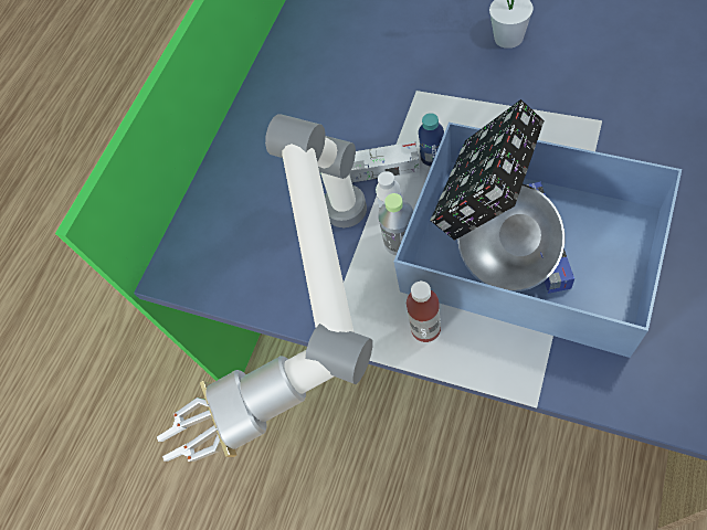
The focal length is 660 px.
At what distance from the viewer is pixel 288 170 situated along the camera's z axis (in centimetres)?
95.9

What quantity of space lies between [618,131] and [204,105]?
0.830m

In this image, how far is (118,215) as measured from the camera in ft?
3.871

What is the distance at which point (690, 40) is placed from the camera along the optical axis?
1.360 m

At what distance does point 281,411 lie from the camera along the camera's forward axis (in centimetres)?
86.3

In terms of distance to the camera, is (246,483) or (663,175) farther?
(246,483)

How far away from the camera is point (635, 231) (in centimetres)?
117.7

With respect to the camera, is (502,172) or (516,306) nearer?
(502,172)

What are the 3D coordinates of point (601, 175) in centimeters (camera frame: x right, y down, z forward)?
(44.0, -16.0, 117.0)

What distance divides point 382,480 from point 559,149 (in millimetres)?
968

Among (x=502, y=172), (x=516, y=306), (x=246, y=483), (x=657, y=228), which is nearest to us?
(x=502, y=172)

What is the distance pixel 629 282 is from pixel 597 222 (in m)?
0.127

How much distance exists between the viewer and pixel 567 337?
1.099 metres

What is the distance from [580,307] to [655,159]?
0.347 meters

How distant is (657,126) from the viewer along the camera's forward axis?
127.6cm

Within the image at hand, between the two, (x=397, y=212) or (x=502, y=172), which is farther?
(x=397, y=212)

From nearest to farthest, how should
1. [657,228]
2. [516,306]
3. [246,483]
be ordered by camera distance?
1. [516,306]
2. [657,228]
3. [246,483]

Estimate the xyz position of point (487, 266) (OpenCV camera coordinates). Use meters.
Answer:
(0.239, 0.003, 1.173)

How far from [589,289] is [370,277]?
1.262 feet

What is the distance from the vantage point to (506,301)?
1.066m

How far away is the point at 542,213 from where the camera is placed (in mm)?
1127

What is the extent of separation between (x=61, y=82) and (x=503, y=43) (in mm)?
1849

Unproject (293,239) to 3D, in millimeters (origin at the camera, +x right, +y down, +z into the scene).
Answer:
(-117, -50, 1281)
